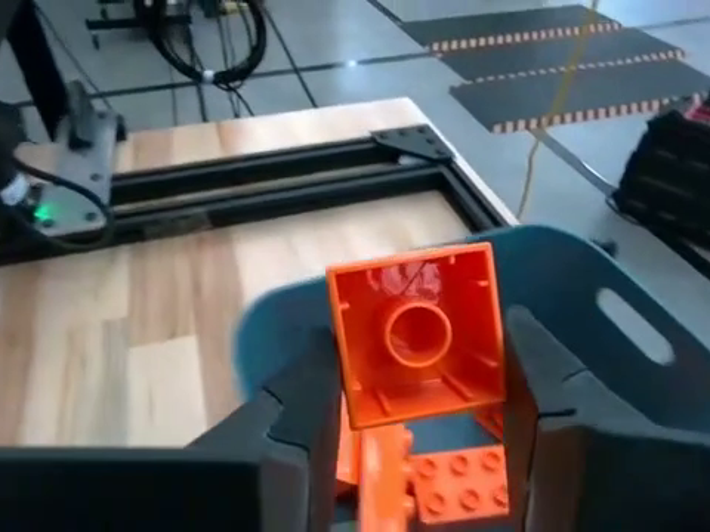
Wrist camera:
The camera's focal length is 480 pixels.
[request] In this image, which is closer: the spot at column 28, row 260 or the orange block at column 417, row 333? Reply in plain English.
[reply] Out of the spot at column 28, row 260 and the orange block at column 417, row 333, closest to the camera is the orange block at column 417, row 333.
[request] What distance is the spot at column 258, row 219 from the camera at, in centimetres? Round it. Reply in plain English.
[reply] From where the picture was taken, the spot at column 258, row 219 is about 40 centimetres away.
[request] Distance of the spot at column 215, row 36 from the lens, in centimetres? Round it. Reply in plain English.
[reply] From where the picture was taken, the spot at column 215, row 36 is about 266 centimetres away.
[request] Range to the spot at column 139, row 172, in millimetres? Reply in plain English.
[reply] The estimated depth of the spot at column 139, row 172 from the camera is 406 millimetres.
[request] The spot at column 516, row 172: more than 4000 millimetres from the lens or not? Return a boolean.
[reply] False
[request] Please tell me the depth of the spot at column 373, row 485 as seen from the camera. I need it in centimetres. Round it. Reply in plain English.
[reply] Measured from the camera, the spot at column 373, row 485 is 21 centimetres away.
